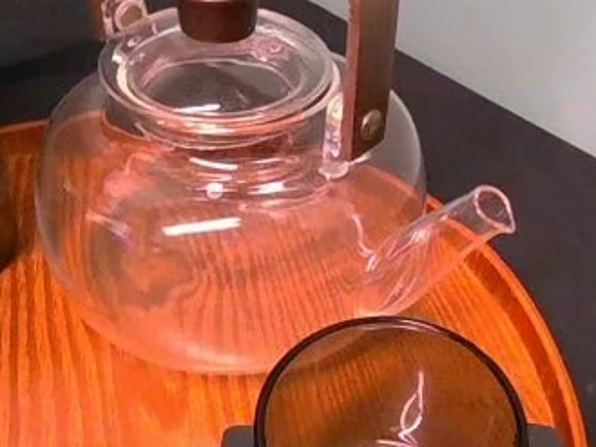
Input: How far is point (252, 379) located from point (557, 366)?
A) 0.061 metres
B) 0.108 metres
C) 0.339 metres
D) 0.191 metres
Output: B
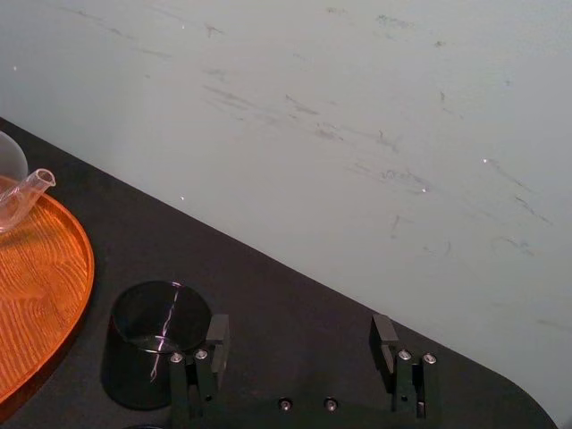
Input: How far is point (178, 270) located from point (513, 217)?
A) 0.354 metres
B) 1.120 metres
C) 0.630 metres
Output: A
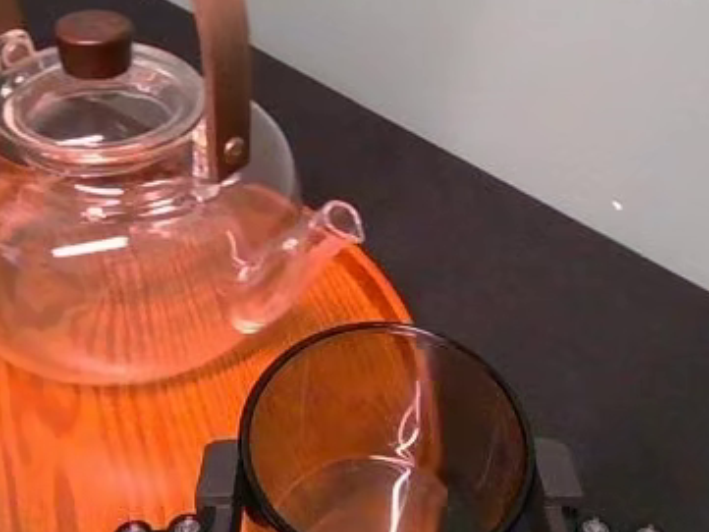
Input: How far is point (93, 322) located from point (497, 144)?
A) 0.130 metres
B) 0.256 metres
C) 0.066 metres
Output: B
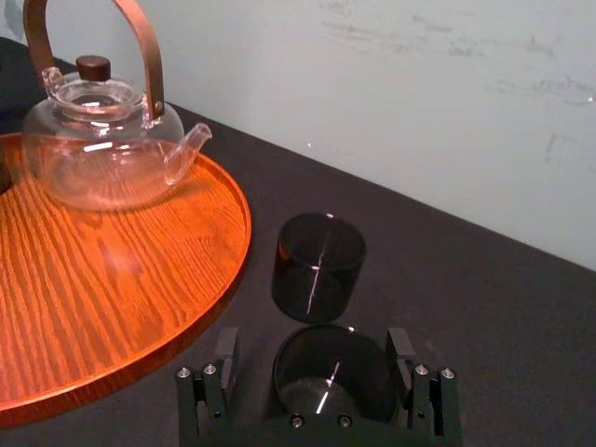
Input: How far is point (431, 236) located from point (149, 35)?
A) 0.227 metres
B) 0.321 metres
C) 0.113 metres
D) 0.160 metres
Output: B
